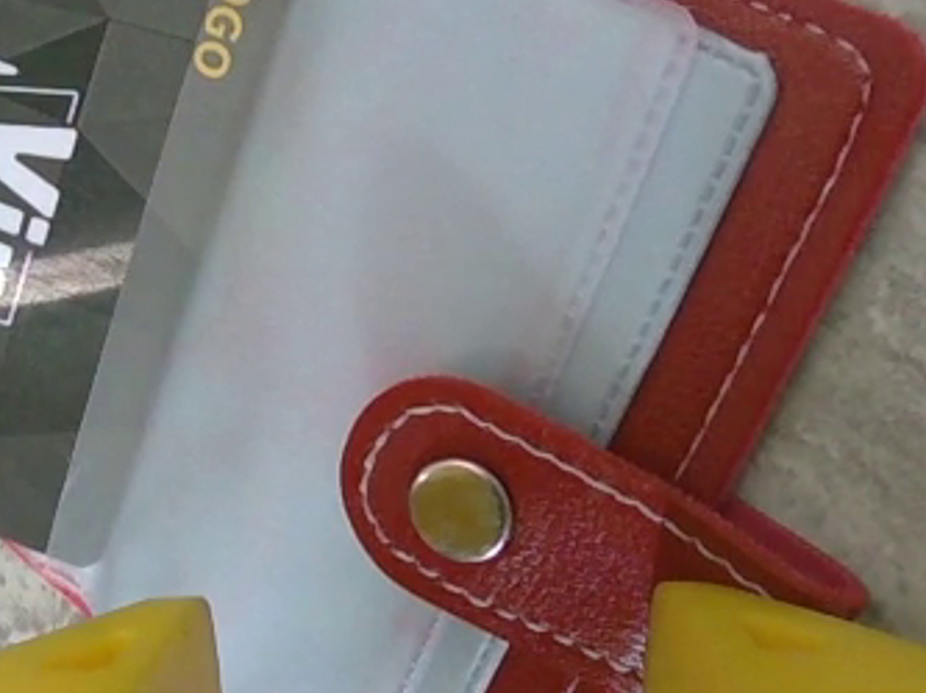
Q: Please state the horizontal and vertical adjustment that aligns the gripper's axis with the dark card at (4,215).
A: 4.8 centimetres to the left and 2.1 centimetres up.
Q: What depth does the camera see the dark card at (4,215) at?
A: 12.1 centimetres.
